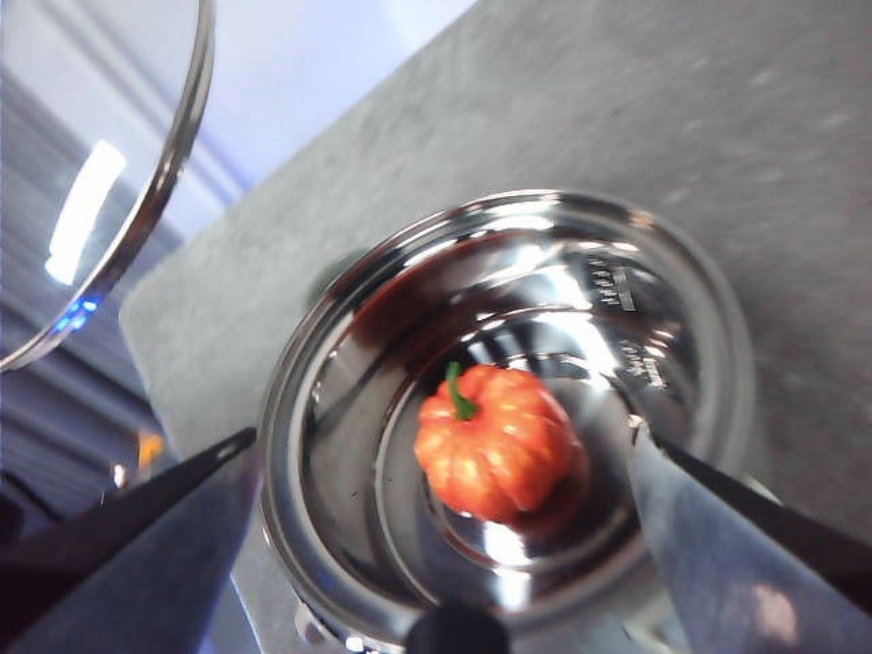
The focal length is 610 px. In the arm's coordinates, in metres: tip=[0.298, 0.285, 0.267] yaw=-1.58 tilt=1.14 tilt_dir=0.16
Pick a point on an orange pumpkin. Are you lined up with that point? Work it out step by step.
Orange pumpkin: pixel (493, 442)
Where the gripper would land if lowered vertically: (560, 615)
Offset right in the picture: about -0.026 m
Offset up in the picture: about 0.090 m
Picture right, in the arm's axes = (cos(yaw), sin(yaw)) = (cos(-1.58), sin(-1.58)) = (-0.009, -1.000)
Picture up, in the arm's axes = (-sin(yaw), cos(yaw)) = (1.000, -0.009)
Move = offset right * picture right + offset up * picture up = -0.026 * (-0.009, -1.000) + 0.090 * (1.000, -0.009) = (0.090, 0.025) m
Target = tip + move = (0.298, 0.285) + (0.090, 0.025) = (0.388, 0.310) m
Distance to move = sqrt(0.090^2 + 0.025^2) = 0.093 m
Lined up (within 0.02 m)? 0.093 >= 0.02, so no
